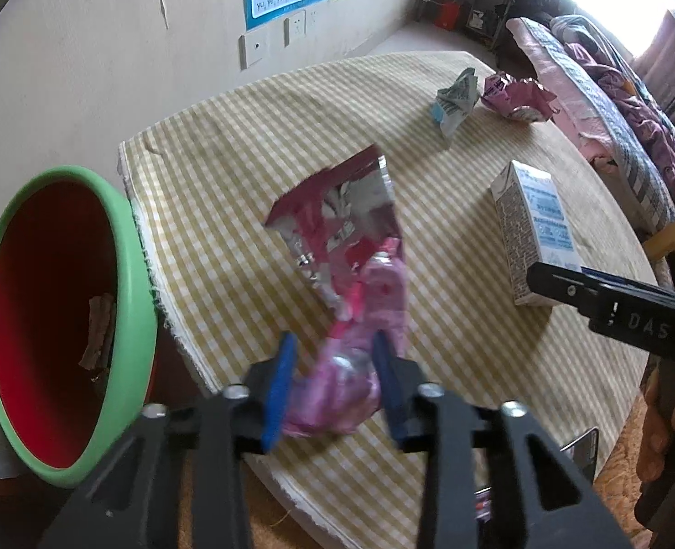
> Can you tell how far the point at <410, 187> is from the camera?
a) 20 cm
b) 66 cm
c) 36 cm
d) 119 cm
a
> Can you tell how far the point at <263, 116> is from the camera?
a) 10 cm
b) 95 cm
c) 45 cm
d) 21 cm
d
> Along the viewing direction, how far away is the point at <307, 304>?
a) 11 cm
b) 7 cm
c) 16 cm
c
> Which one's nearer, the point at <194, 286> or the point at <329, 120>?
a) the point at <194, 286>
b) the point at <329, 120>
a
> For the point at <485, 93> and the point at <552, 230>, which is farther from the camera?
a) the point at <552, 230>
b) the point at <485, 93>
b
